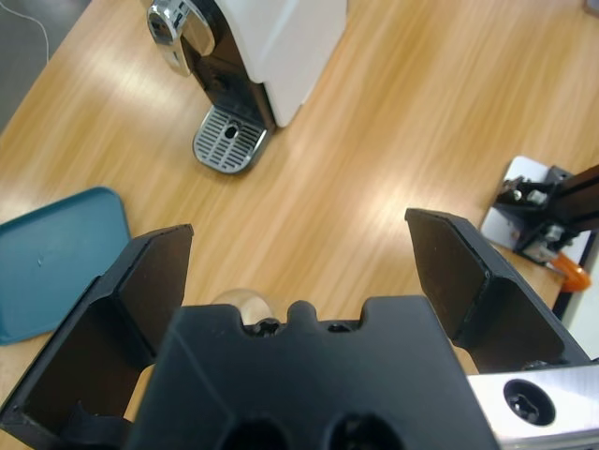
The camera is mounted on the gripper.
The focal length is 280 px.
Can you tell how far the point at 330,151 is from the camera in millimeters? 363
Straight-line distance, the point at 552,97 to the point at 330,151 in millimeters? 291
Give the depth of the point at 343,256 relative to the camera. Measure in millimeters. 341
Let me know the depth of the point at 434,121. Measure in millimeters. 355
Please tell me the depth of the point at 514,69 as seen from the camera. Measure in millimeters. 355
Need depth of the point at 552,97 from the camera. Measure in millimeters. 345
